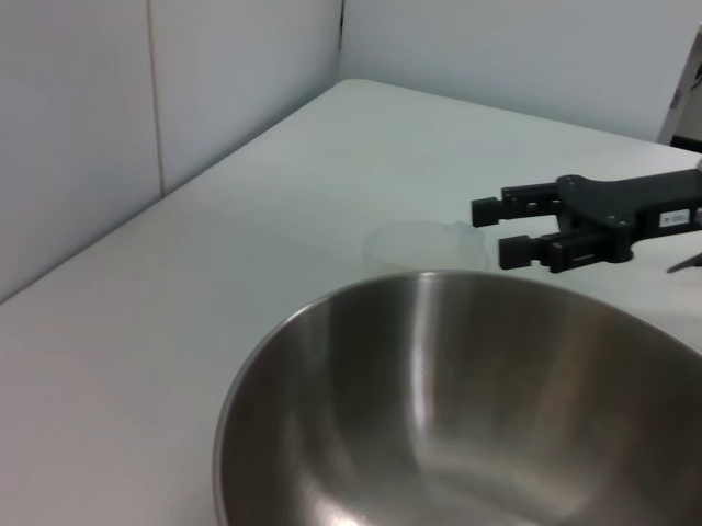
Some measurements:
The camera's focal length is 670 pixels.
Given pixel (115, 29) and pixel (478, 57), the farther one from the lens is pixel (478, 57).
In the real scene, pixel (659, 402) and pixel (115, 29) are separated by 38.9 cm, point to point.
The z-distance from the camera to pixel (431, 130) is 69.7 cm.
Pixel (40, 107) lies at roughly 40.5 cm from the camera.
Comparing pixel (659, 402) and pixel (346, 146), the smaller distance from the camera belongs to pixel (659, 402).
